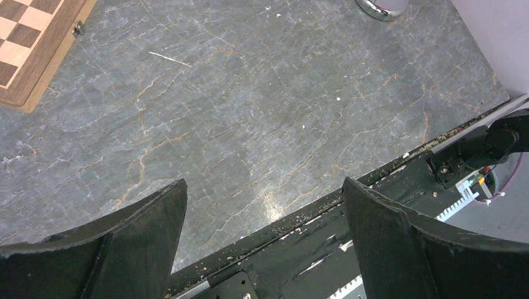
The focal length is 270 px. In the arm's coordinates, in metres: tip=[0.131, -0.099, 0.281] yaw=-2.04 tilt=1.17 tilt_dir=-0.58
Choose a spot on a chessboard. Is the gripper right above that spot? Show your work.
Chessboard: at (37, 21)
Where the gripper would land: (219, 211)
Error right in the picture: about -0.268 m
Error up in the picture: about 0.257 m
Picture right, in the arm's axes = (cos(yaw), sin(yaw)) = (cos(-2.04), sin(-2.04)) = (-0.452, -0.892)
Picture up, in the arm's axes = (-sin(yaw), cos(yaw)) = (0.892, -0.452)
Move = error right * picture right + error up * picture up = -0.268 * (-0.452, -0.892) + 0.257 * (0.892, -0.452) = (0.350, 0.123) m
Target = tip + move = (0.131, -0.099) + (0.350, 0.123) = (0.481, 0.024) m
Distance to move = sqrt(0.350^2 + 0.123^2) = 0.371 m
Lined up (within 0.02 m)? 0.371 >= 0.02, so no
